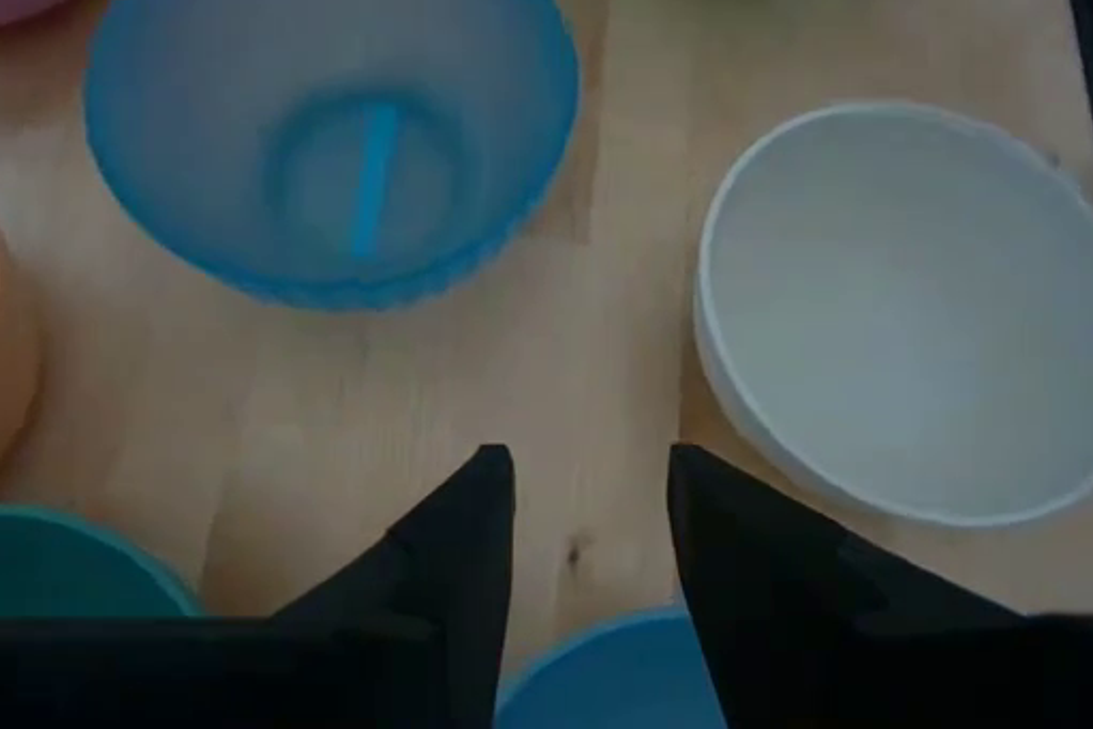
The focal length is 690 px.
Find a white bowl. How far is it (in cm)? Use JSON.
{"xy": [916, 319], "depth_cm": 28.8}
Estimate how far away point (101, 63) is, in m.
0.23
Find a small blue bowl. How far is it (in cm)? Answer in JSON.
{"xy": [606, 683], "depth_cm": 21.4}
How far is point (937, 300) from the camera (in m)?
0.28
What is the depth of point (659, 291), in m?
0.30
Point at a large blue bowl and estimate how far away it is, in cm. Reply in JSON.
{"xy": [328, 125], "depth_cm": 31.0}
